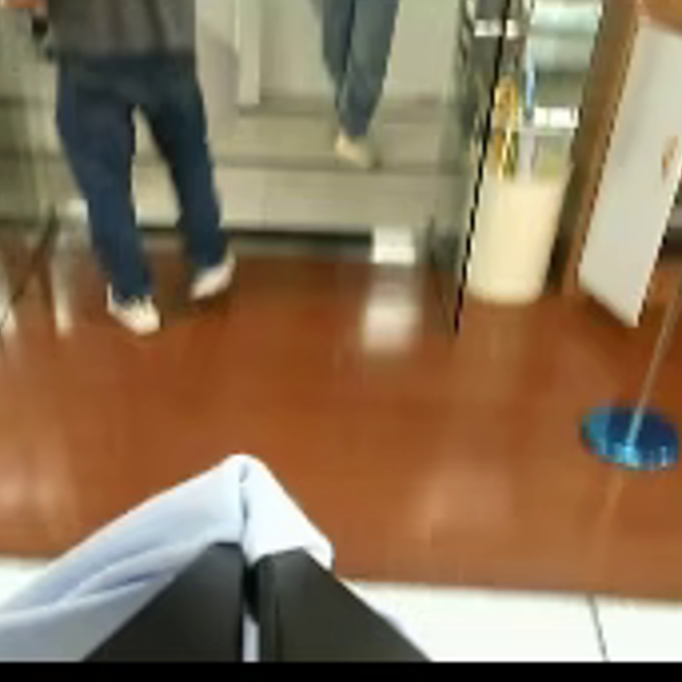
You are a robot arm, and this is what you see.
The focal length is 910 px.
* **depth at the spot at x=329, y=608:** 14.9 centimetres
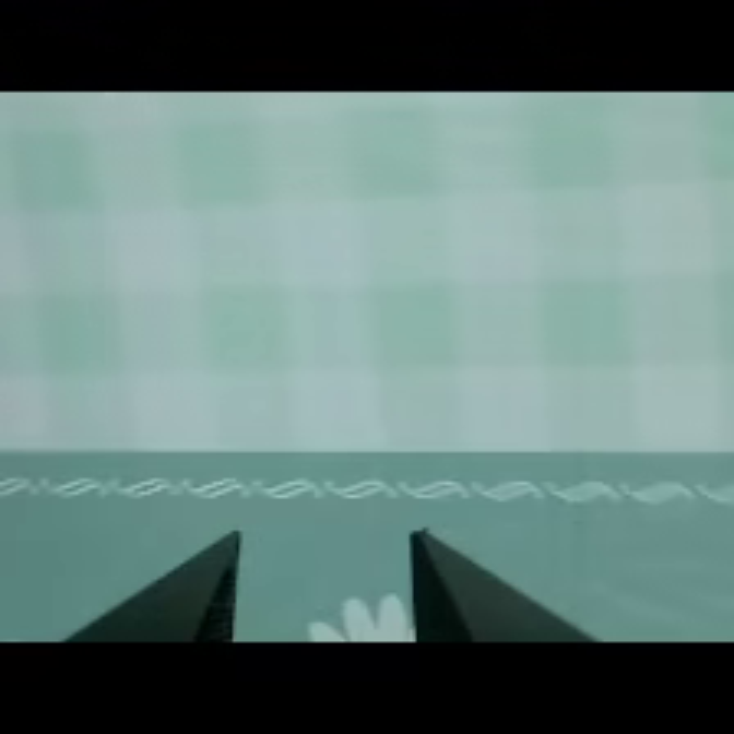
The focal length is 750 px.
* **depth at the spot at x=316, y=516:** 36.3 centimetres
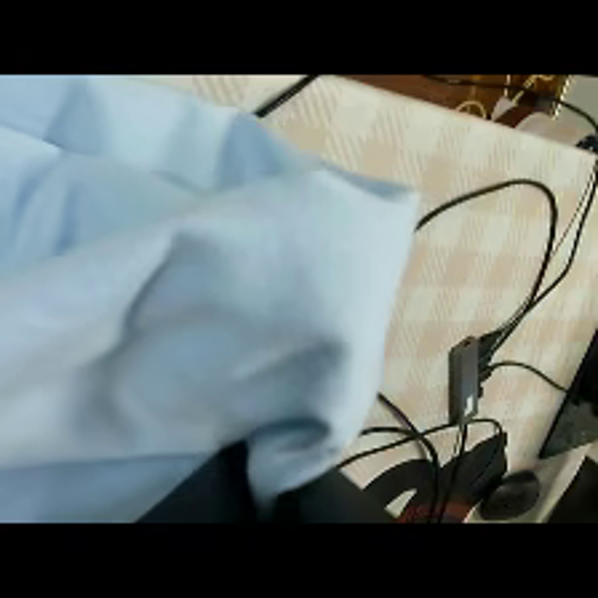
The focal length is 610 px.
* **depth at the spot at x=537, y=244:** 71.1 centimetres
